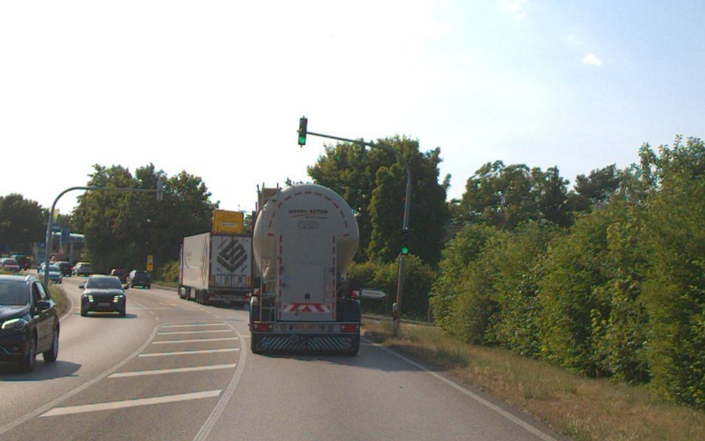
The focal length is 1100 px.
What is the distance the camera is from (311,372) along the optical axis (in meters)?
19.9

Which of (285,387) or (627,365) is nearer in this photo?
(285,387)

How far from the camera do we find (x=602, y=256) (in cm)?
2094

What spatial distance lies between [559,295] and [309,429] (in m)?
11.0

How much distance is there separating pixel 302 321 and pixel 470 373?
7582 mm

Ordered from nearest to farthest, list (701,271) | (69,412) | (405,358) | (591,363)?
(69,412) → (701,271) → (591,363) → (405,358)

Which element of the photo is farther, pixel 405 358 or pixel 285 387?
pixel 405 358

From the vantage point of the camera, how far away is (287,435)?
36.9ft

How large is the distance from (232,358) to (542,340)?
652 cm

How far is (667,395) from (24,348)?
421 inches

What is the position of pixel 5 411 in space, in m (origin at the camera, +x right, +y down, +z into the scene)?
(-4.11, 2.15, 12.91)

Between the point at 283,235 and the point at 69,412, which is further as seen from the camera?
the point at 283,235

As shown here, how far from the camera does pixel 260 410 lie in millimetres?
13903

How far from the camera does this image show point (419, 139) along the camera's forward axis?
74149mm

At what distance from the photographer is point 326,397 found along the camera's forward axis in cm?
1543

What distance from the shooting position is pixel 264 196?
998 inches

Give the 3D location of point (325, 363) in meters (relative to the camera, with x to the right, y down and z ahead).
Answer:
(-0.54, 2.77, 22.24)

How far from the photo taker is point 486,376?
18.9 m

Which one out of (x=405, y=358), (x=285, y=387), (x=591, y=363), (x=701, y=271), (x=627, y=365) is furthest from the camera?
(x=405, y=358)

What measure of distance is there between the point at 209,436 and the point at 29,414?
8.80 ft

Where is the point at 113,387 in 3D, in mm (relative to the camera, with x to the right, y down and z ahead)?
(-3572, 2369, 16281)

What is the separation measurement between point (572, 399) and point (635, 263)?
15.4 ft

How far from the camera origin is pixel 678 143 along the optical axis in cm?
2484
